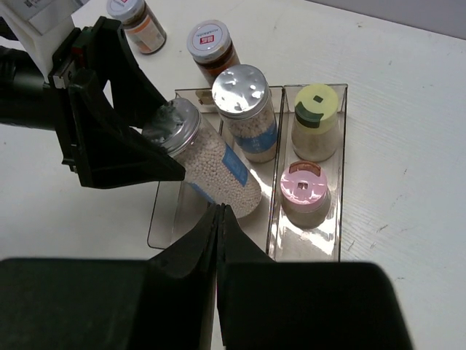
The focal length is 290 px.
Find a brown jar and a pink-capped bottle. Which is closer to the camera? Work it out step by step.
Brown jar: at (211, 47), depth ≈ 38.5 cm
Pink-capped bottle: at (306, 200), depth ≈ 27.9 cm
Compare the depths: 27.9 < 38.5
Closer to the camera: pink-capped bottle
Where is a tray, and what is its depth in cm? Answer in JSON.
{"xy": [178, 205], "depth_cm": 43.7}
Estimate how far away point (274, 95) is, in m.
0.39
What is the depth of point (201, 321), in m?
0.06
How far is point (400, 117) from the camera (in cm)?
38.7
